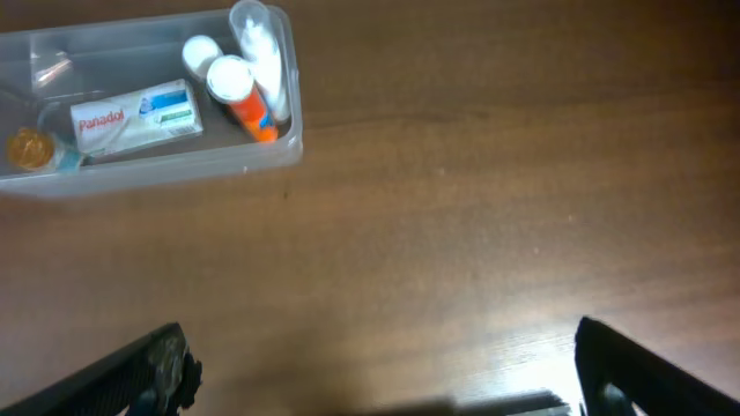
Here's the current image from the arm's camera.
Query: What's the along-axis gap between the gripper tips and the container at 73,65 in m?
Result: 0.321
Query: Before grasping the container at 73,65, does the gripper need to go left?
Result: Yes.
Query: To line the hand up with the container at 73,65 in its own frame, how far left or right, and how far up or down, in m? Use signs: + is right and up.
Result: -0.295, 0.046
